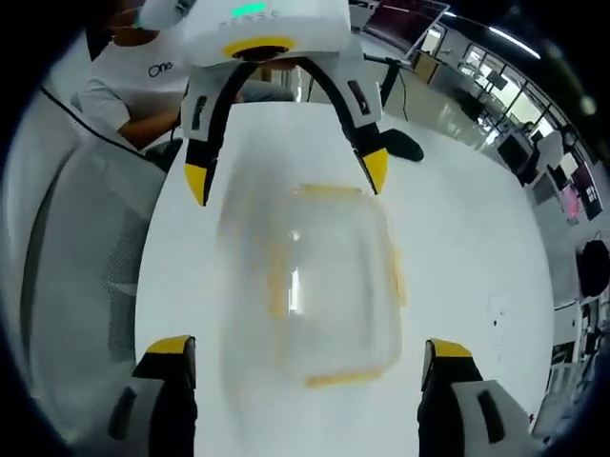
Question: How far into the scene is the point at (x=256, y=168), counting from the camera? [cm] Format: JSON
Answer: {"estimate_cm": 29.1}

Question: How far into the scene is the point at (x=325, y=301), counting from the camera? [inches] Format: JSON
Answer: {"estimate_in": 9.0}

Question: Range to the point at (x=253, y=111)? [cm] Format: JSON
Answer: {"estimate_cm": 35.4}

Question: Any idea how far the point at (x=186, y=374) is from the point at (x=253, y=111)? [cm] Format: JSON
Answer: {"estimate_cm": 45.4}

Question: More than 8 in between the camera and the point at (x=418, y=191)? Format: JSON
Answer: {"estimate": true}

